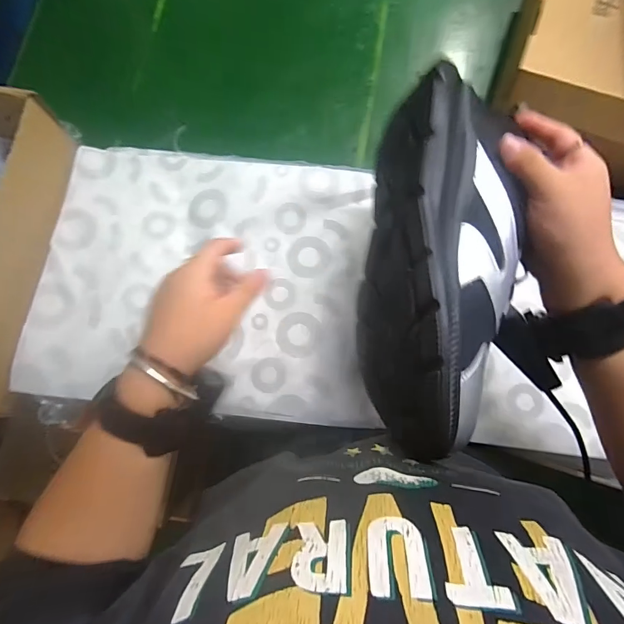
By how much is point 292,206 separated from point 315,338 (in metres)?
0.152

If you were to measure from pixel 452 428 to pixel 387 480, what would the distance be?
50 millimetres

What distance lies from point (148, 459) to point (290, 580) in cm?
15.3

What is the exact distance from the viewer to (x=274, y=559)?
17.7 centimetres

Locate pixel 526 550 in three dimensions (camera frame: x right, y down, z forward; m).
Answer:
(0.098, 0.109, 0.176)

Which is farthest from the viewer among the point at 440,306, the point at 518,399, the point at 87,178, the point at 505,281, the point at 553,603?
the point at 87,178

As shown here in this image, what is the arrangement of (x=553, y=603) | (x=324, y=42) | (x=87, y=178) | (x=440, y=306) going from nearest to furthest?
(x=553, y=603), (x=440, y=306), (x=87, y=178), (x=324, y=42)

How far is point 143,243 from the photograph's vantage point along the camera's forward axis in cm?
42.9

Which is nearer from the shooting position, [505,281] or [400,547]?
[400,547]

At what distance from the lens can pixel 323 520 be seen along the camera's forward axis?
196mm

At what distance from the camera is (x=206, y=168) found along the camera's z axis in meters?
0.445

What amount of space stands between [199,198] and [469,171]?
11.64 inches

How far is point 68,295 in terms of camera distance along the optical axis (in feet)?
1.313

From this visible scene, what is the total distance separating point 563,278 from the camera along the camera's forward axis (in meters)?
0.269

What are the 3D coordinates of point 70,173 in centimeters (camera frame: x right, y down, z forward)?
(-26.5, -15.2, 42.5)

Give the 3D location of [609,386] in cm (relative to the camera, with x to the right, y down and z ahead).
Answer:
(20.4, 5.1, 26.5)

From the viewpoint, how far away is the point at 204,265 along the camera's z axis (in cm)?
29.6

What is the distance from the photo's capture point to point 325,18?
555 mm

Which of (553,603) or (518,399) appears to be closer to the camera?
(553,603)

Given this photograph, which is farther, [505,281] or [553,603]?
[505,281]

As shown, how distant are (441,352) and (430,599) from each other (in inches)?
4.69

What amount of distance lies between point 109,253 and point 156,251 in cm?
4.8

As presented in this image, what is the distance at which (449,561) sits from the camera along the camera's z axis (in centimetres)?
17.0
